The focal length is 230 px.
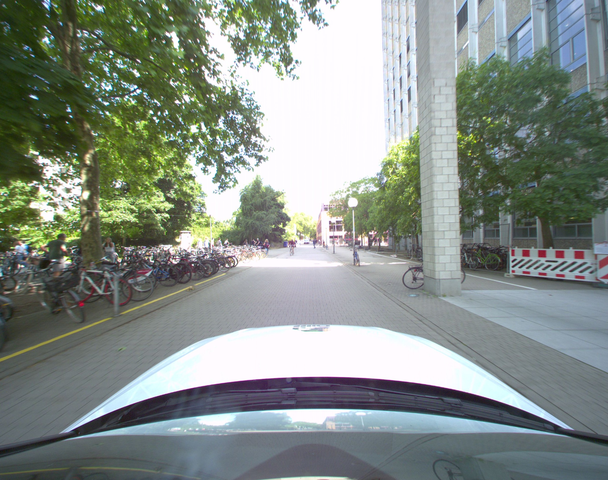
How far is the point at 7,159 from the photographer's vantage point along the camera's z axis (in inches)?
114

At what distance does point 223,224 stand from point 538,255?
45826 mm

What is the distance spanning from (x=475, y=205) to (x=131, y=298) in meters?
11.1

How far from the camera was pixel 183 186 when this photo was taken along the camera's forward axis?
851cm

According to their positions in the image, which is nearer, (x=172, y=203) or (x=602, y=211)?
(x=602, y=211)

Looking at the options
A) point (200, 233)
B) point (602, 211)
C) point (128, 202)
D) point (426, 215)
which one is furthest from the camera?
point (200, 233)

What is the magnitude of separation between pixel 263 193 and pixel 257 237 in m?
7.34

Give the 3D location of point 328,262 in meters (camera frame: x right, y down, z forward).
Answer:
(1.43, 1.66, 16.12)

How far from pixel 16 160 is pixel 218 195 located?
6.98 metres

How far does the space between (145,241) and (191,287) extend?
944 inches

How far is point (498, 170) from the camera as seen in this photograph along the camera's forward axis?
7.76 m

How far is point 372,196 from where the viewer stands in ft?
91.2

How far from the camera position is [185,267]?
8.41 meters

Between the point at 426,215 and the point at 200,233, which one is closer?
the point at 426,215

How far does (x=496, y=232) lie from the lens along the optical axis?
1802 cm

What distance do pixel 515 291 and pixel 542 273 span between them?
9.28 ft

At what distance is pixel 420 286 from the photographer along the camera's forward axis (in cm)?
695

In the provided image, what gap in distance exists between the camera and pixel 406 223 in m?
13.2

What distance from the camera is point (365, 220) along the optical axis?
1075 inches

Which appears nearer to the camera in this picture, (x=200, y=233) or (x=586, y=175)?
(x=586, y=175)

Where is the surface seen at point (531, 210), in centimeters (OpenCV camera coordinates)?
(642, -80, 654)

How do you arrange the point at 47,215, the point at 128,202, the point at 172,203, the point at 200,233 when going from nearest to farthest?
the point at 47,215 < the point at 128,202 < the point at 172,203 < the point at 200,233

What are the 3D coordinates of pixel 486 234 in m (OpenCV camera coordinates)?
(14.97, -0.34, 19.12)
